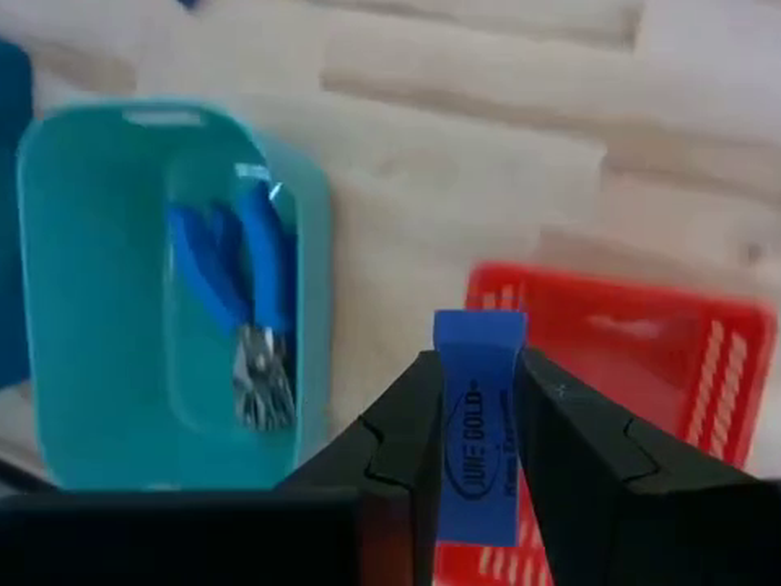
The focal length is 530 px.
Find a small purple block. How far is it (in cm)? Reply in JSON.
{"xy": [479, 427], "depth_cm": 10.4}
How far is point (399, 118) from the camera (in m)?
0.276
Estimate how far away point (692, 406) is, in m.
0.243
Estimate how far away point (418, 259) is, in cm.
28.5
